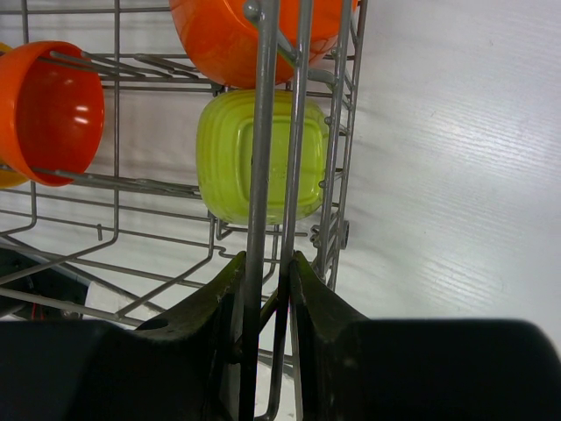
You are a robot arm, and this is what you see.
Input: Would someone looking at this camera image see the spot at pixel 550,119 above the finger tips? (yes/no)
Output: Yes.
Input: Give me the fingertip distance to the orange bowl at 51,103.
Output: Roughly 25.1 cm.
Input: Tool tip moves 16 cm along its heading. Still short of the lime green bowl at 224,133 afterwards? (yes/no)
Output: no
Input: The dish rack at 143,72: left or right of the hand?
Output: Left, no doubt.
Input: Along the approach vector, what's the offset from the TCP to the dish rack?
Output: 22.4 cm more.
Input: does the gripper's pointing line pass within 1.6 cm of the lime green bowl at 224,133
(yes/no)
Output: no
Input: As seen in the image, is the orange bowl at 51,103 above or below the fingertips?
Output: The orange bowl at 51,103 appears above the fingertips in the image.
